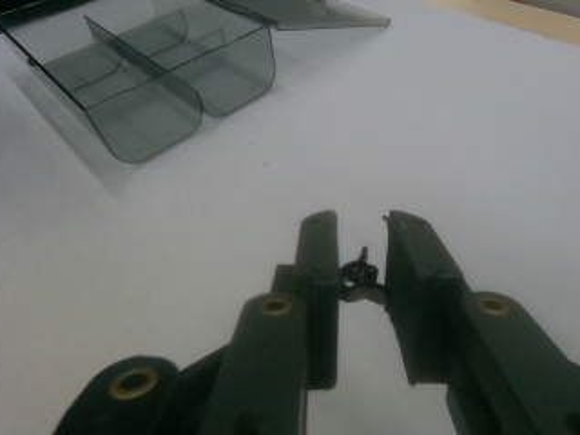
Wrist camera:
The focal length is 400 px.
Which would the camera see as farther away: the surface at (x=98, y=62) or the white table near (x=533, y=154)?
the surface at (x=98, y=62)

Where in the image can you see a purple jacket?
no purple jacket in view

